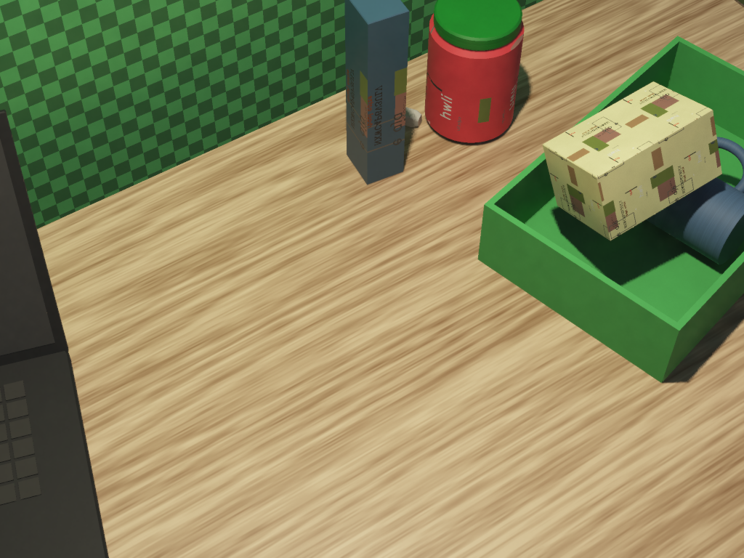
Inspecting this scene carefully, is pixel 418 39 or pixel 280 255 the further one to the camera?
pixel 418 39

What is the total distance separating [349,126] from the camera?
117.4cm

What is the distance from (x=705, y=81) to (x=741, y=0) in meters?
1.333

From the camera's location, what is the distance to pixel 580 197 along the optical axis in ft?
3.463

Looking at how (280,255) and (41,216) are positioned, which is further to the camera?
(41,216)

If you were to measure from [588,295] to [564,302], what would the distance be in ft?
0.112

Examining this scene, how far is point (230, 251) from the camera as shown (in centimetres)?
113.8

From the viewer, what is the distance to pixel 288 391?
104.4 centimetres

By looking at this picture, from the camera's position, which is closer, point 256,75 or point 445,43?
point 445,43

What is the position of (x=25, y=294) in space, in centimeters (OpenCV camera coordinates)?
(-28.5, 1.3, 102.6)

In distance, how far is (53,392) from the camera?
3.369 feet

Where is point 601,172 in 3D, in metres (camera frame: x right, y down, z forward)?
(0.186, -0.086, 1.011)

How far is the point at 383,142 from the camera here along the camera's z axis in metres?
1.156

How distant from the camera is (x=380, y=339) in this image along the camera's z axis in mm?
1077

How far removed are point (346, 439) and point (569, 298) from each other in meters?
0.229

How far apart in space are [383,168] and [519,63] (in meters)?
0.162

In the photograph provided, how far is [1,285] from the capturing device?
1017 millimetres
